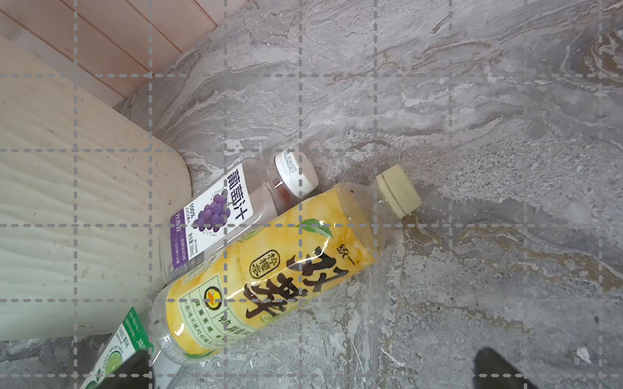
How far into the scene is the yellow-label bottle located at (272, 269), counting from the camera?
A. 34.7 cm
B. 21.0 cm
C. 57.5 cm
B
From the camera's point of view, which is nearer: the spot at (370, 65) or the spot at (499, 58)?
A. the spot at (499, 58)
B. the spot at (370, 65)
A
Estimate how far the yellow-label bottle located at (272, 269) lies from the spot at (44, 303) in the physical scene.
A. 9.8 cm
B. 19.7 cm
B
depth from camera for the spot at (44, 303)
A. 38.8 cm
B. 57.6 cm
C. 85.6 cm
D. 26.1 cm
D
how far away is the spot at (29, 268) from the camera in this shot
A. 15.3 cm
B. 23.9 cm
B
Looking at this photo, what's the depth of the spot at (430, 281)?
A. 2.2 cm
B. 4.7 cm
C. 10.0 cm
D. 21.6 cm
D
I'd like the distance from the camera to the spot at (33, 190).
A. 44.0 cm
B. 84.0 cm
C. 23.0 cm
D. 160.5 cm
C
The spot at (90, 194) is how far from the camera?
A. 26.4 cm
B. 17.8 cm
A
